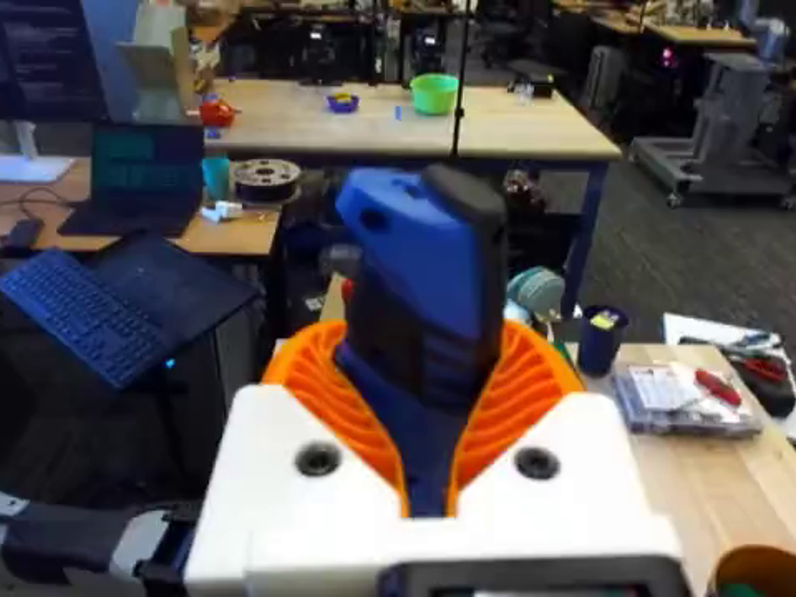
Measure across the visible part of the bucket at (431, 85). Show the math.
Actual span: about 18.0 cm
Opposite edges: (413, 93), (456, 93)
Span in pixels = 456 - 413 = 43 px
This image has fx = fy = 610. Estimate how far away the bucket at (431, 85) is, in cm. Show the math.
Depth = focal length * actual span / span in pixels = 610 * 18.0 / 43 = 255.3 cm
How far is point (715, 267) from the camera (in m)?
3.072
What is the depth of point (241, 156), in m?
2.184
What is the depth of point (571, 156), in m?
2.279
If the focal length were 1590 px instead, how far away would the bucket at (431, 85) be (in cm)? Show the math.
Depth = focal length * actual span / span in pixels = 1590 * 18.0 / 43 = 665.6 cm
